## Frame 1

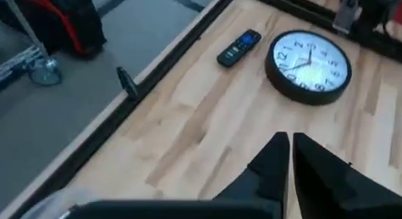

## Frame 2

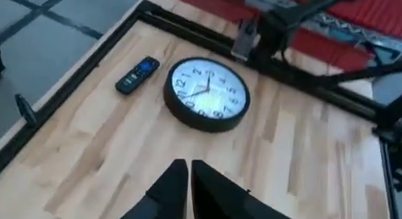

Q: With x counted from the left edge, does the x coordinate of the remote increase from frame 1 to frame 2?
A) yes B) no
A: B)
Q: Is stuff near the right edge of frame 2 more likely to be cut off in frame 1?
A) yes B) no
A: A)
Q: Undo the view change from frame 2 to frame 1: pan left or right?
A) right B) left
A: A)
